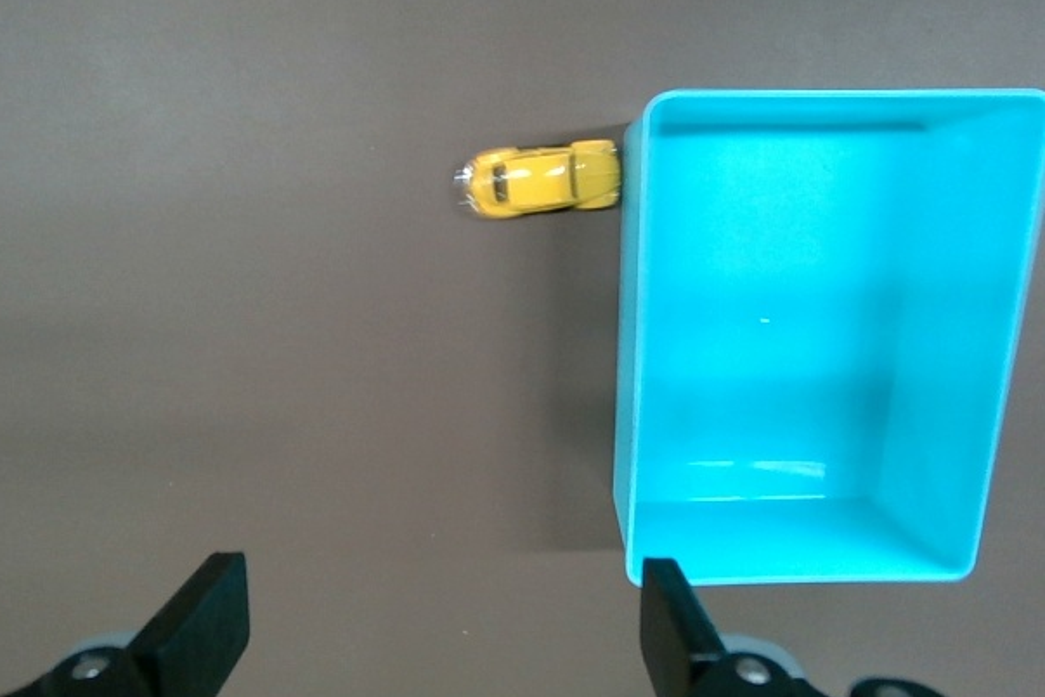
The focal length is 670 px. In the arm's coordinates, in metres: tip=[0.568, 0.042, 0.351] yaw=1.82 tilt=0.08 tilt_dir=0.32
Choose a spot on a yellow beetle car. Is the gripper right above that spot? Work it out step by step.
Yellow beetle car: pixel (508, 182)
Where the gripper would land: (473, 313)
Error right in the picture ≈ 0.027 m
Error up in the picture ≈ 0.097 m
Picture right, in the arm's axes = (cos(yaw), sin(yaw)) = (cos(1.82), sin(1.82)) = (-0.247, 0.969)
Picture up, in the arm's axes = (-sin(yaw), cos(yaw)) = (-0.969, -0.247)
Move = error right × picture right + error up × picture up = 0.027 × (-0.247, 0.969) + 0.097 × (-0.969, -0.247) = (-0.101, 0.002) m
Target = tip + move = (0.568, 0.042) + (-0.101, 0.002) = (0.467, 0.044) m
Distance to move = √((-0.101)² + 0.002²) = 0.101 m
Lined up (within 0.02 m)? 0.101 ≥ 0.02, so no
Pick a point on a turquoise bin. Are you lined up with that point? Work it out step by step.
Turquoise bin: pixel (827, 247)
Where the gripper would land: (473, 313)
Error right in the picture ≈ 0.268 m
Error up in the picture ≈ 0.048 m
Picture right, in the arm's axes = (cos(yaw), sin(yaw)) = (cos(1.82), sin(1.82)) = (-0.247, 0.969)
Picture up, in the arm's axes = (-sin(yaw), cos(yaw)) = (-0.969, -0.247)
Move = error right × picture right + error up × picture up = 0.268 × (-0.247, 0.969) + 0.048 × (-0.969, -0.247) = (-0.113, 0.248) m
Target = tip + move = (0.568, 0.042) + (-0.113, 0.248) = (0.455, 0.290) m
Distance to move = √((-0.113)² + 0.248²) = 0.273 m
Lined up (within 0.02 m)? 0.273 ≥ 0.02, so no
